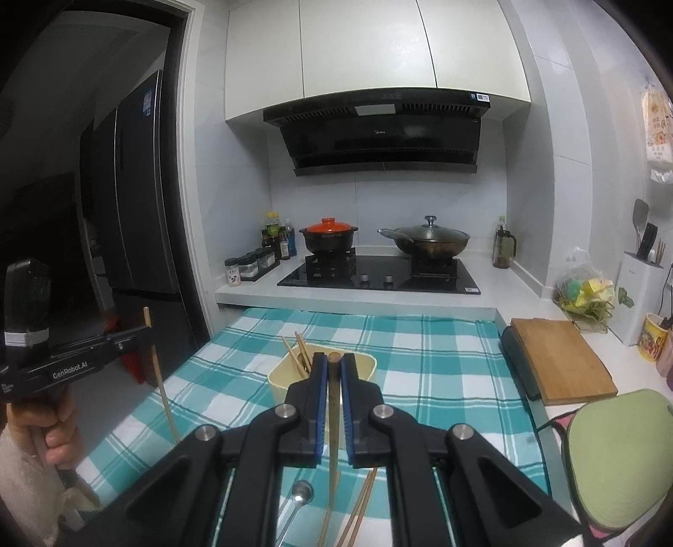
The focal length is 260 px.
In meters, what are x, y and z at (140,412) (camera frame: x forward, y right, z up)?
(0.428, -0.446, -0.283)

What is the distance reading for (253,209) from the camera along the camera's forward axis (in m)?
1.191

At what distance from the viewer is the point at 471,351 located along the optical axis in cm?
59.0

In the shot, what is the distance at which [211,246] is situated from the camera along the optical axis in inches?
36.66

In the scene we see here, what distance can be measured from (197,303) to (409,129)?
1.117m

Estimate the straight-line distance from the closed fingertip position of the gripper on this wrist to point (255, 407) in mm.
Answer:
437

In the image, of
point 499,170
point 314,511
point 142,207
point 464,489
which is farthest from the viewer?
point 499,170

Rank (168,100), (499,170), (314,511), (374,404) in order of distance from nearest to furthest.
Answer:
(374,404) < (314,511) < (168,100) < (499,170)

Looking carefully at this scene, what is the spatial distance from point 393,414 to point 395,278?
914 mm

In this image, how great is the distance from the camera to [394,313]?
0.780 m

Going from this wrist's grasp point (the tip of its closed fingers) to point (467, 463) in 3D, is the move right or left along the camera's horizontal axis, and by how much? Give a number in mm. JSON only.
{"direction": "right", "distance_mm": 33}

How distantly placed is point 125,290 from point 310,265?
111.4cm

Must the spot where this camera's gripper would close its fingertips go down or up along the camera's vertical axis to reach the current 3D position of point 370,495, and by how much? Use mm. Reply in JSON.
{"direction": "down", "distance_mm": 267}

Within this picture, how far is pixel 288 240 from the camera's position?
52.07 inches

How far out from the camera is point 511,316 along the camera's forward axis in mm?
619

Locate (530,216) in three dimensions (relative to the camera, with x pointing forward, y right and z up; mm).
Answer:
(771, 787, 296)

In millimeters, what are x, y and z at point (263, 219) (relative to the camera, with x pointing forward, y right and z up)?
(1289, -360, 378)

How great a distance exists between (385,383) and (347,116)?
3.260 feet

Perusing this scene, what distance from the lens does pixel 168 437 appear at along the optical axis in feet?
1.252

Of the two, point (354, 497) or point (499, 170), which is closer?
point (354, 497)

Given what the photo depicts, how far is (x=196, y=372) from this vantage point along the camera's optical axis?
1.917 feet

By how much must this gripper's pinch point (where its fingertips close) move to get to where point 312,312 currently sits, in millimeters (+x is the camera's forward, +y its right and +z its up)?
(735, -66, -33)

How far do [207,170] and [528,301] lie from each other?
1267 mm

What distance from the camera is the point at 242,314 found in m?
0.888

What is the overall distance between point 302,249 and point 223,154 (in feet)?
2.245

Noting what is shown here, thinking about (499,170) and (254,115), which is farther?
(499,170)
